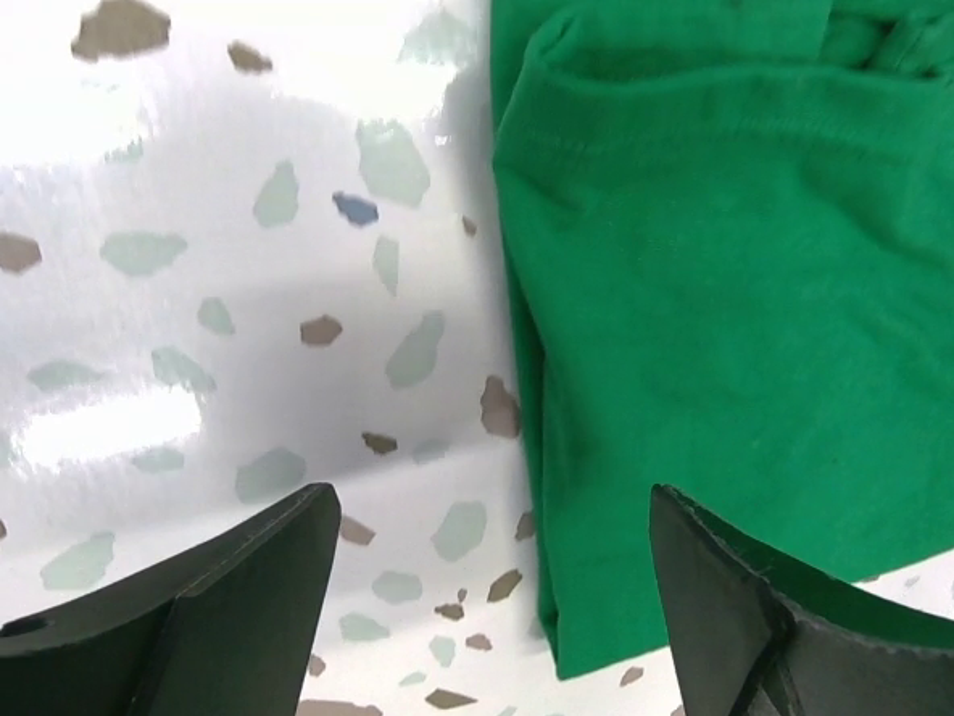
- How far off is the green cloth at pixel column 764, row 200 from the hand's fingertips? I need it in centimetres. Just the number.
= 10.9
